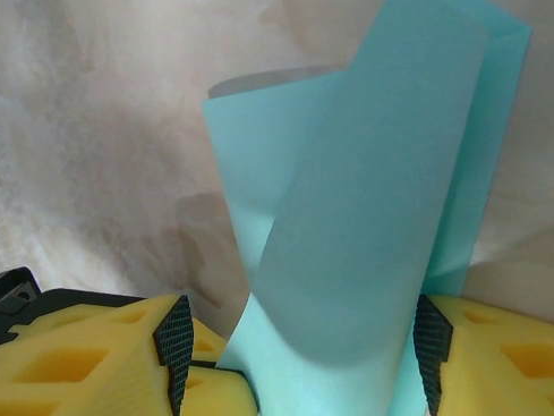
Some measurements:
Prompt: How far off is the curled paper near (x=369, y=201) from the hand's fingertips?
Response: 3 centimetres

